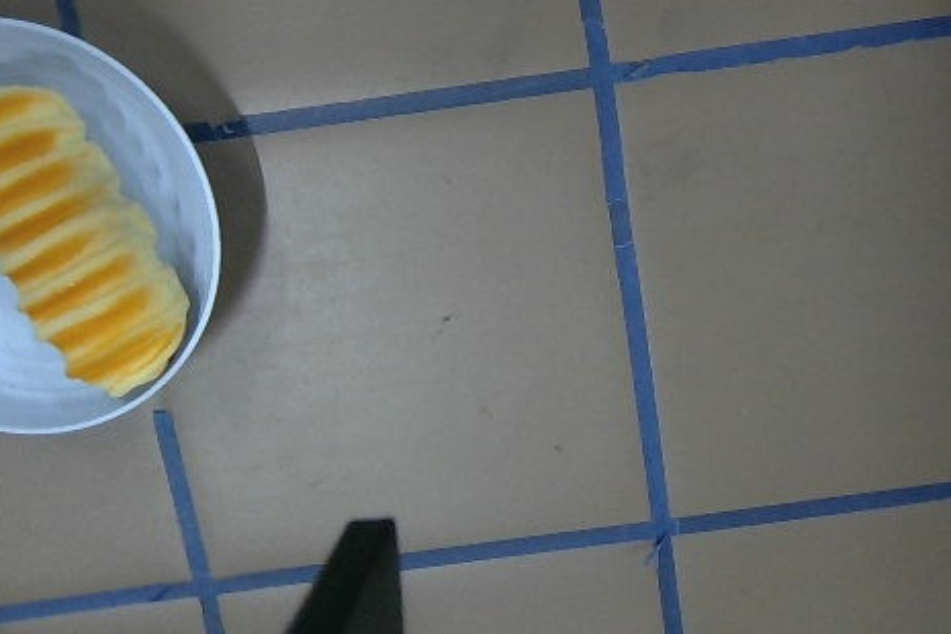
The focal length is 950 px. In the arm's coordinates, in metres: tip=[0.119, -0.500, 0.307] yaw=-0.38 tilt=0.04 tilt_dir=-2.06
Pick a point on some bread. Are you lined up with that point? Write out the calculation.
Bread: pixel (66, 240)
Spot straight below the gripper: (640, 226)
Gap right in the image: about -0.259 m
Gap up in the image: about 0.005 m
Image right, in the arm's axes = (cos(yaw), sin(yaw)) = (cos(-0.38), sin(-0.38)) = (0.929, -0.371)
Image up, in the arm's axes = (-sin(yaw), cos(yaw)) = (0.371, 0.929)
Move = gap right * image right + gap up * image up = -0.259 * (0.929, -0.371) + 0.005 * (0.371, 0.929) = (-0.239, 0.101) m
New position = tip + move = (0.119, -0.500) + (-0.239, 0.101) = (-0.120, -0.399) m
Distance to move = sqrt((-0.239)^2 + 0.101^2) = 0.259 m
Lined up (within 0.02 m)? 0.259 >= 0.02, so no
